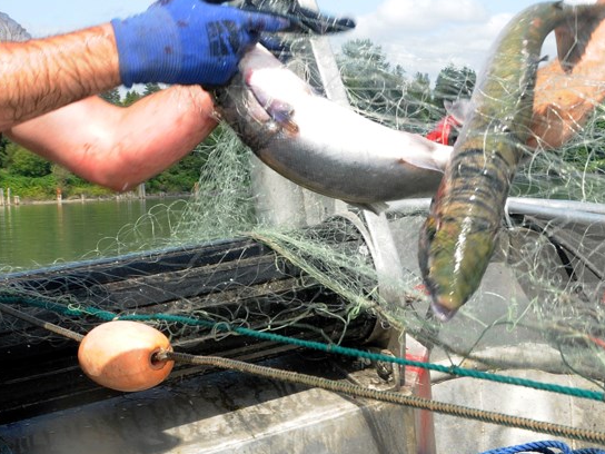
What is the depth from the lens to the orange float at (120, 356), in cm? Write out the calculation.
Edges: (78, 361), (174, 361)
Real span parallel to the image plane ≈ 29.1 cm
Span in the image = 174 - 78 = 96 px
Focal length ≈ 890 px
Depth = focal length × real span / span in the image = 890 × 29.1 / 96 = 269.8 cm
